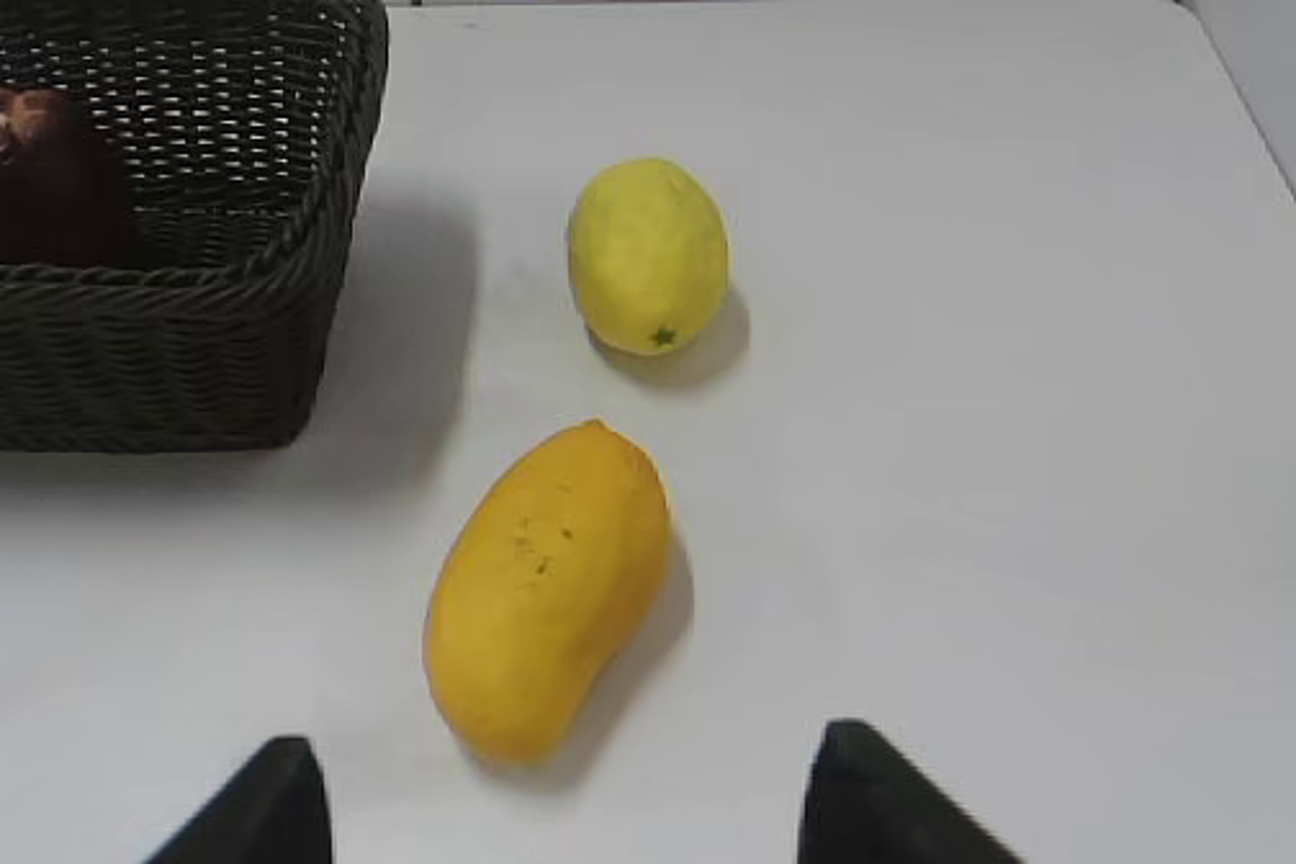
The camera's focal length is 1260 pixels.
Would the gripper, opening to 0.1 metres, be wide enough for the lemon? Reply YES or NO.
YES.

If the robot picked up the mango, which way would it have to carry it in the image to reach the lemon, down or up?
Up.

